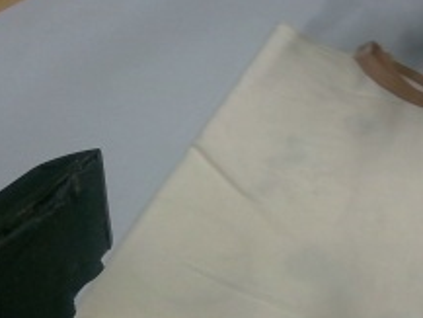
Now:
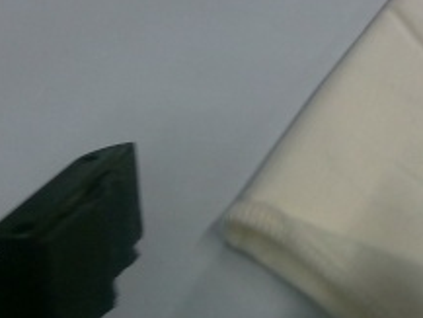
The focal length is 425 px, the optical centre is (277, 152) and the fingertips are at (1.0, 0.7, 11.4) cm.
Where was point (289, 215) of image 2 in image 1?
out of view
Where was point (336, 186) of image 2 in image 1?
[136, 293]
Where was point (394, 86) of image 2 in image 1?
[190, 207]
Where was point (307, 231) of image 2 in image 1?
out of view
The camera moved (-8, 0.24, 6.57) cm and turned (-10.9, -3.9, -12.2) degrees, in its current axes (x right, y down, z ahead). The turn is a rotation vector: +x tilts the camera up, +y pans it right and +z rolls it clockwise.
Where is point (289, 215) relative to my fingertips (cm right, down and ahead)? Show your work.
Match in image 1: out of view, so can't triangulate
Depth ~ 13.9 cm
Right of the camera = (x - centre x) * depth / focal length = (289 - 277) * 13.9 / 425 = 0.4 cm
Down from the camera = (y - centre y) * depth / focal length = (215 - 152) * 13.9 / 425 = 2.1 cm
Offset = (right, down, depth) - fingertips = (0.4, 2.1, 13.9) - (1.0, 0.7, 11.4) = (-0.6, 1.4, 2.5) cm
Would the fingertips close on that exact spot? no
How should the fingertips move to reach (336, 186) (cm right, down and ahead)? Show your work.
Match in image 1: (136, 293)
Lens distortion: small
With the camera's turn undone = (136, 293) rotated by (10.9, 3.9, 12.2) degrees = (155, 179)
Parallax in x = 155 - 336 = -181 px
Pixels from centre = 155 - 277 = -122 px
Depth = (focal length * move right - pixels from centre * move ahead) / parallax = (425 * (-8) - (-122) * 6.57) / (-181) = (-3400 - (-801.54)) / (-181) = -2598.46 / (-181) = 14.4 cm
Right of the camera = (x - centre x) * depth / focal length = (336 - 277) * 14.4 / 425 = 2.0 cm
Down from the camera = (y - centre y) * depth / focal length = (186 - 152) * 14.4 / 425 = 1.2 cm
Offset = (right, down, depth) - fingertips = (2.0, 1.2, 14.4) - (1.0, 0.7, 11.4) = (1.0, 0.5, 3.0) cm
Would the fingertips close on that exact spot? no
